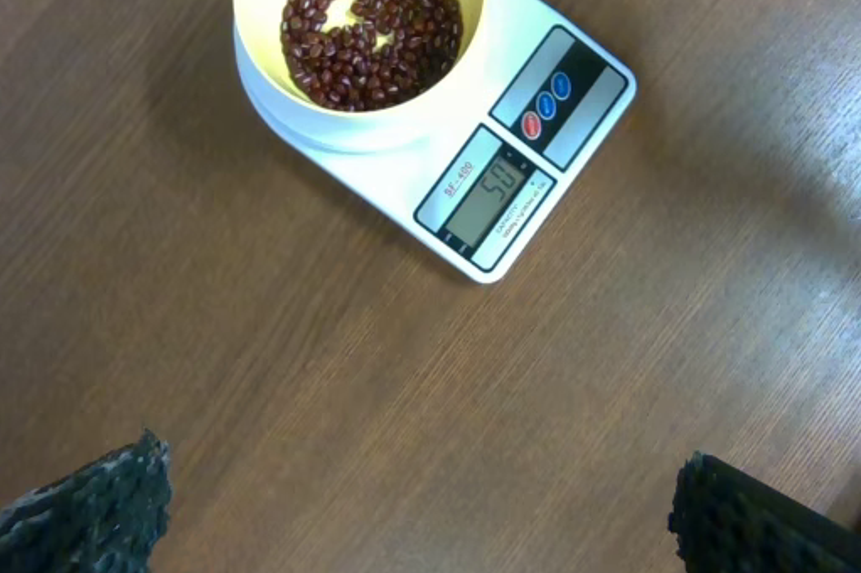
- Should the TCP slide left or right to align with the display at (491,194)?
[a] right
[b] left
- [a] right
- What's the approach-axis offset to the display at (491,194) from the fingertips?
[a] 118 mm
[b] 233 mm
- [b] 233 mm
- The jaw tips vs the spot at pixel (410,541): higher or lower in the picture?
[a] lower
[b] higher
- [b] higher
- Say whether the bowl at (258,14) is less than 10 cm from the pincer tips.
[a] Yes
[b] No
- [b] No
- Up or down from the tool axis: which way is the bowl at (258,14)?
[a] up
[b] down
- [a] up
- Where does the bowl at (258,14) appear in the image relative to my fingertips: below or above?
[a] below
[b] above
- [b] above
